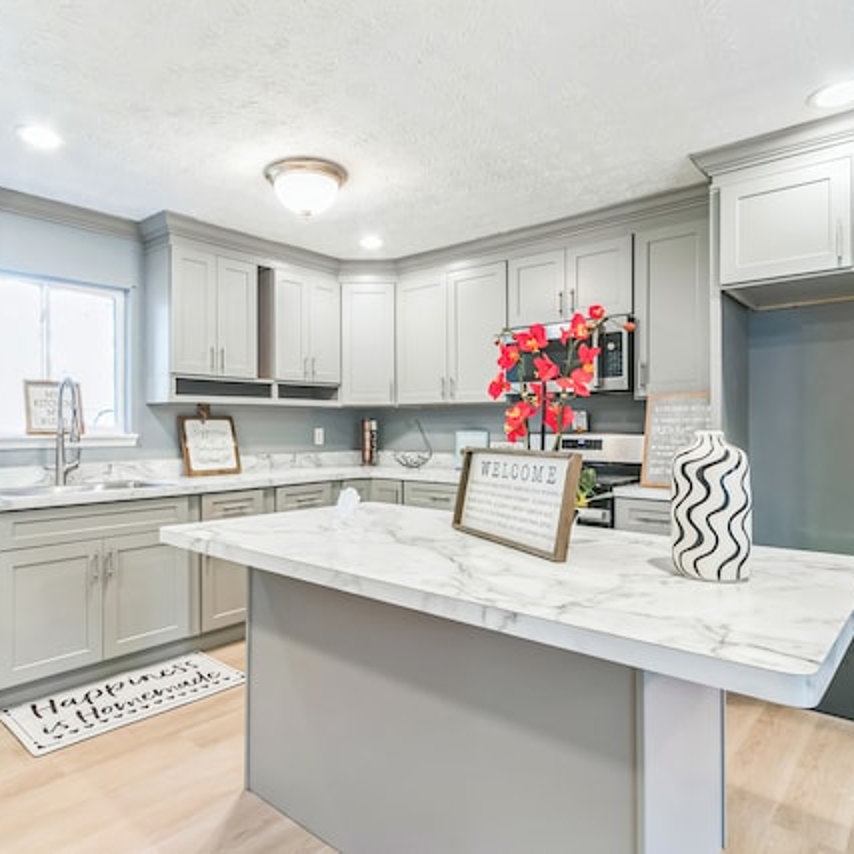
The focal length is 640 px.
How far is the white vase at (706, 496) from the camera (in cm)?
125.5
